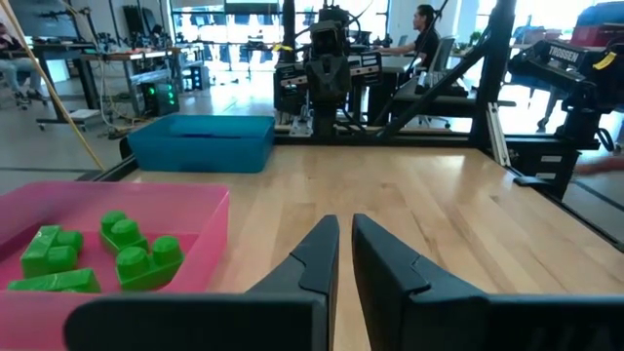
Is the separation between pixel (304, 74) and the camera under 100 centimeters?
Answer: Yes.
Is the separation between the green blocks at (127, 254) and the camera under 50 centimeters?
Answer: Yes.
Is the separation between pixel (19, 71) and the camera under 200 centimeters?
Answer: No.
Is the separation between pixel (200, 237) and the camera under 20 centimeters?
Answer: No.
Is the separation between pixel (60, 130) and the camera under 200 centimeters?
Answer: No.
